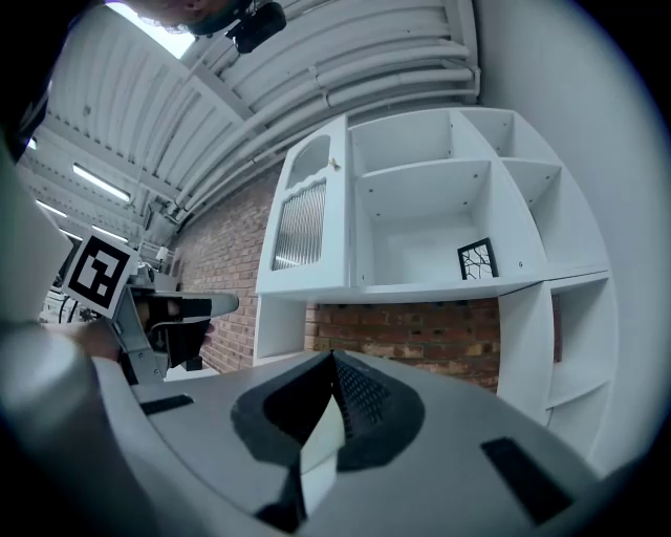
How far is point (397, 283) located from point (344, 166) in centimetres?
39.7

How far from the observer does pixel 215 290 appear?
1.092 m

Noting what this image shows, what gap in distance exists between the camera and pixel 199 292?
1.221 metres

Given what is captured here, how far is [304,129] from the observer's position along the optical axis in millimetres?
1002

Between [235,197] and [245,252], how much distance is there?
880 millimetres

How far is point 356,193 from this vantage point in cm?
42.5

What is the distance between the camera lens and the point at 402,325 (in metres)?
0.524

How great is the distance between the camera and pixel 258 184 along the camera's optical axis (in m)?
1.294

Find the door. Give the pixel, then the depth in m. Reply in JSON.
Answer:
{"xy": [306, 223], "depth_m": 0.399}

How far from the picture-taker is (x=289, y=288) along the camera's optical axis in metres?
0.355

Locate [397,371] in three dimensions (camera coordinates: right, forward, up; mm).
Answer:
(35, 77, -58)

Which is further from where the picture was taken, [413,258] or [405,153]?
[405,153]

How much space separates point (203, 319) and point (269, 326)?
1.094 feet

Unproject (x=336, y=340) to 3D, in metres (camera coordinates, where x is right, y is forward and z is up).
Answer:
(0.000, 0.607, -0.288)

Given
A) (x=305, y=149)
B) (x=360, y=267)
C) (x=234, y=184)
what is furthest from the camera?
(x=234, y=184)

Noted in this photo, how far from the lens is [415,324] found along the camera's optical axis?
506 millimetres

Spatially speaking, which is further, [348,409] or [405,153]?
[405,153]

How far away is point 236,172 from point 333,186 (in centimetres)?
154.8
